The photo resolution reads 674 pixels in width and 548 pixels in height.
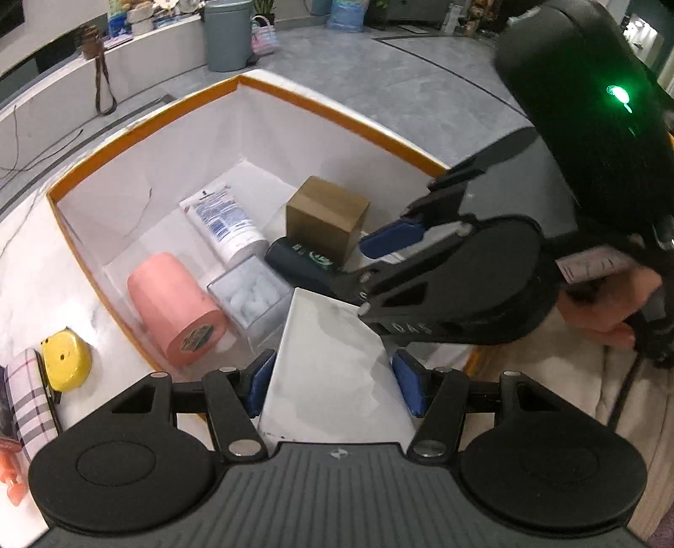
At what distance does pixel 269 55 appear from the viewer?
1.47 meters

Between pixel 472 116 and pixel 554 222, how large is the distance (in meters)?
1.66

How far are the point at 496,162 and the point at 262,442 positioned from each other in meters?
0.16

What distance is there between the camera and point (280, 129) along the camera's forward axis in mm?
282

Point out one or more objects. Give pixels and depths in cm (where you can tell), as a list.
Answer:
- flat white box [332, 371]
- yellow tape measure [68, 358]
- orange-rimmed white bin [139, 126]: 20.1 cm

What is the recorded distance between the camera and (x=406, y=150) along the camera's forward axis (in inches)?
8.68

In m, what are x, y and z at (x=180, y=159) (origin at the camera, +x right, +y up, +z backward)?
(-0.156, 0.121, -0.266)

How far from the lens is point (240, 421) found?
0.07m

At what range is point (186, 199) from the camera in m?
0.31

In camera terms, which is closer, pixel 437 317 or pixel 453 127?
pixel 437 317

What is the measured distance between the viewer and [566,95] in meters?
0.04

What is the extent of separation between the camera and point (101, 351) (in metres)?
0.22

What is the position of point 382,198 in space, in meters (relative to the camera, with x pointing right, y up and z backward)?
(0.038, 0.073, -0.270)

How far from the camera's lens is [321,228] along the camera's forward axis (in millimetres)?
252

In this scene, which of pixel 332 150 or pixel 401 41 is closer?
pixel 332 150

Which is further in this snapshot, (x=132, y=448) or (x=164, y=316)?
(x=164, y=316)

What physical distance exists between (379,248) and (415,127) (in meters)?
1.21

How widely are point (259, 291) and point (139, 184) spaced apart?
160 millimetres
